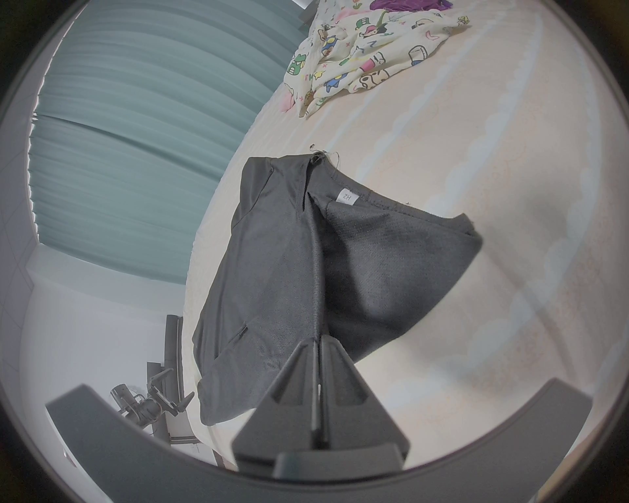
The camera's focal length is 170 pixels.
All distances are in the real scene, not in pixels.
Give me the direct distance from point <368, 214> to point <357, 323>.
Best guess: 0.074 m.
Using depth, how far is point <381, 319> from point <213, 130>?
Looks like 1.636 m.
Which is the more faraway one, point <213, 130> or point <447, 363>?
Point <213, 130>, it's more distant.
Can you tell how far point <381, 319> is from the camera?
Roughly 0.098 m.
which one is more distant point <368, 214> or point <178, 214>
It would be point <178, 214>.
